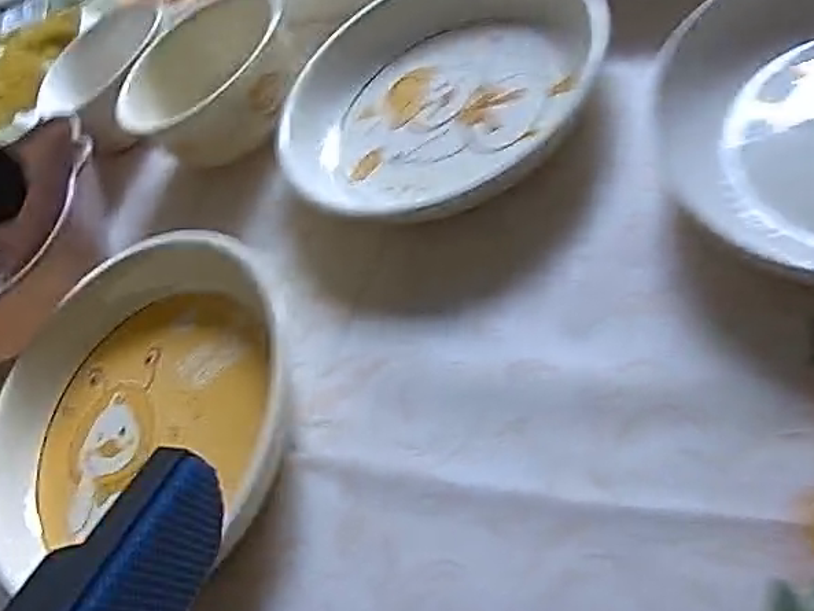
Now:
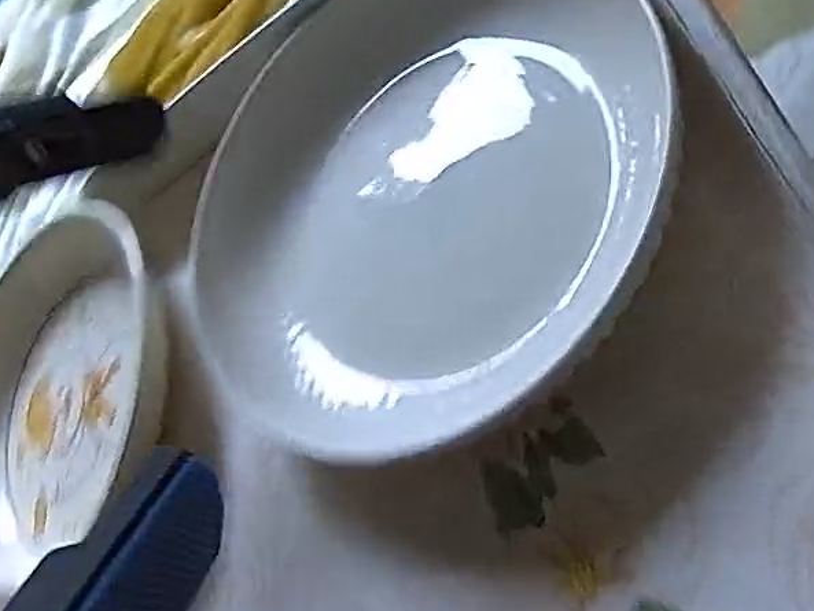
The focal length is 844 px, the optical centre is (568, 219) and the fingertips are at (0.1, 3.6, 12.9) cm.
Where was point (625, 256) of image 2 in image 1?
out of view
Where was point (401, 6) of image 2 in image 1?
out of view
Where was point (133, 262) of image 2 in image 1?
[598, 28]
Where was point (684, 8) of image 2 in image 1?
out of view
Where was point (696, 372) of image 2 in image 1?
out of view
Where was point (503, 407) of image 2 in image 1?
out of view
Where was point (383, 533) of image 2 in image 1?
[715, 318]
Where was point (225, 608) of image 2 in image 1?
[532, 311]
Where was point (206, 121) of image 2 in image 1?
out of view
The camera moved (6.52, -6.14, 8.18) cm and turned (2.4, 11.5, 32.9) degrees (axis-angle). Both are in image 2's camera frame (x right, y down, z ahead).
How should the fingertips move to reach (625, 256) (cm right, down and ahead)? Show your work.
In image 1: out of view, so can't triangulate
Depth ≈ 21.3 cm
Right of the camera = (x - centre x) × depth / focal length = (625 - 568) × 21.3 / 844 = 1.4 cm
Down from the camera = (y - centre y) × depth / focal length = (256 - 219) × 21.3 / 844 = 0.9 cm
Offset = (right, down, depth) - fingertips = (1.4, 0.9, 21.3) - (0.1, 3.6, 12.9) = (1.3, -2.7, 8.4) cm
Would the fingertips close on that exact spot? no
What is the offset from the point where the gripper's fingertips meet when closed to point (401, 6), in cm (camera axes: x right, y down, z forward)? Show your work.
In image 1: out of view, so can't triangulate
Depth ≈ 31.0 cm
Right of the camera ≈ -6.4 cm
Down from the camera ≈ -8.1 cm
Offset = (right, down, depth) - fingertips = (-6.4, -8.1, 31.0) - (0.1, 3.6, 12.9) = (-6.5, -11.7, 18.1) cm
Would the fingertips close on that exact spot? no
